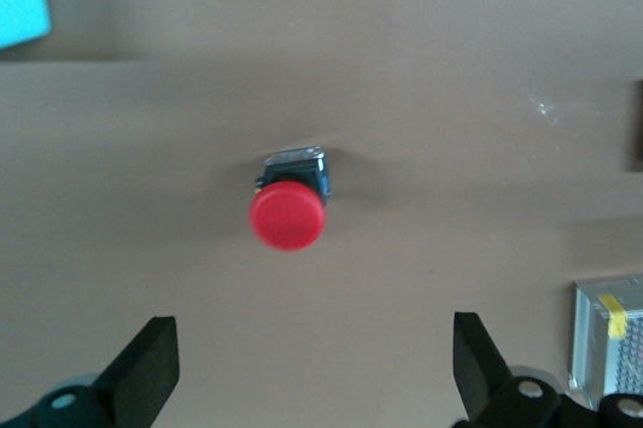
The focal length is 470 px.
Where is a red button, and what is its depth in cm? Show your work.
Position in the image: (286, 210)
Opposite edges: (250, 215), (325, 215)
Size in pixels = 325 − 250 = 75 px
Physical size ≈ 3.8 cm
Distance = focal length × physical size / size in pixels = 470 × 3.8 / 75 = 23.8 cm
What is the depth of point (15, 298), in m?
0.332
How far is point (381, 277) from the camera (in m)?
0.334
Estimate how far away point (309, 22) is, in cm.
28.2
